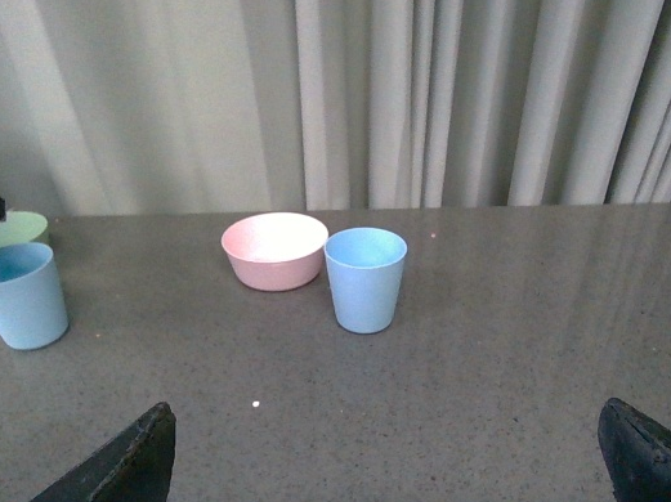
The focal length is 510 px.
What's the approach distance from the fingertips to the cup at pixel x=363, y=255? The axial distance from the jaws to the cup at pixel x=363, y=255 is 38.7 centimetres.
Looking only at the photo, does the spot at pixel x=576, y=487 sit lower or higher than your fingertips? The spot at pixel x=576, y=487 is lower in the photo.
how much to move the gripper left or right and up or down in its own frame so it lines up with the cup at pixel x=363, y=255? To center the cup at pixel x=363, y=255 on the tool axis, the gripper moves 1.1 centimetres right and 14.8 centimetres down.
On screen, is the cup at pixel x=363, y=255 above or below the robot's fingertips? In the image, the cup at pixel x=363, y=255 is above the robot's fingertips.
